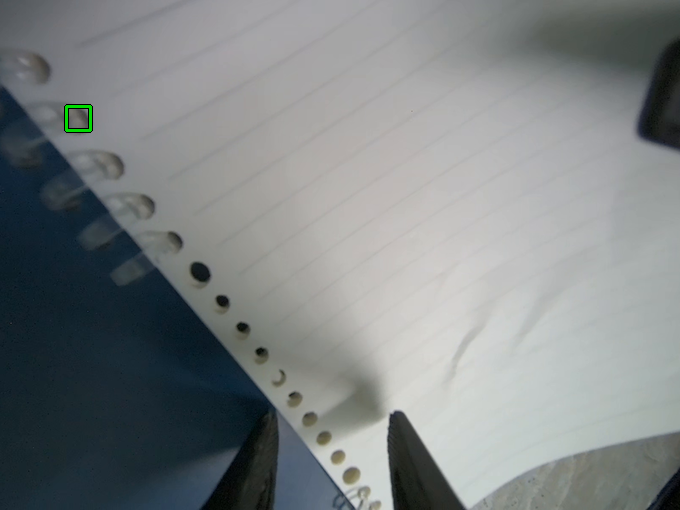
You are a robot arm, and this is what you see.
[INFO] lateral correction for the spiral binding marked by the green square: left
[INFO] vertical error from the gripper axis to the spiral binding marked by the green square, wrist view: 8.5 cm up
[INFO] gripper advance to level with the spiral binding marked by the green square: 1.0 cm
